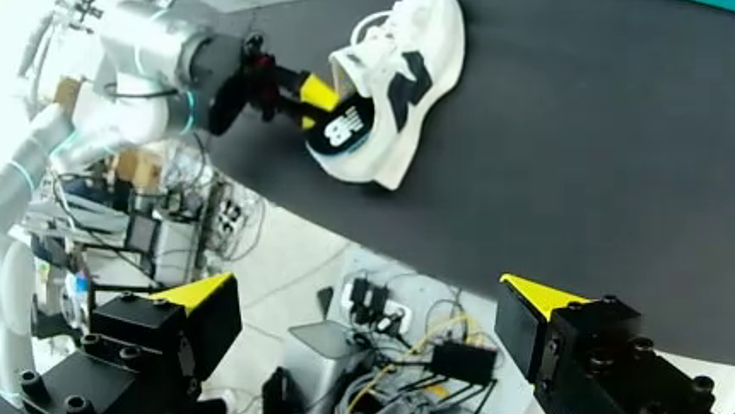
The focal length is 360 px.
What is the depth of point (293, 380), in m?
1.025
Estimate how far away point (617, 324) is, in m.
0.060
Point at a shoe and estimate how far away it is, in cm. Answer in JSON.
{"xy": [399, 65], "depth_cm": 41.4}
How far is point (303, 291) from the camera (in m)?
1.514
